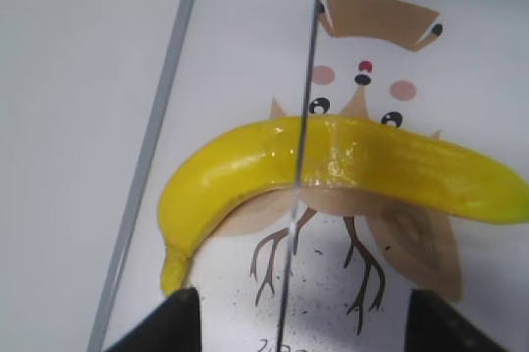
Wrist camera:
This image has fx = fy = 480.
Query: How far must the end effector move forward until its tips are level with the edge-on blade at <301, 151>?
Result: 0.112 metres from the fingertips.
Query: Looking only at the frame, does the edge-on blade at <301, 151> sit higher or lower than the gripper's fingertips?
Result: In the frame, the edge-on blade at <301, 151> appears higher than the gripper's fingertips.
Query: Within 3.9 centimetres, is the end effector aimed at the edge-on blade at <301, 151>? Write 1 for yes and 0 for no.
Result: 1
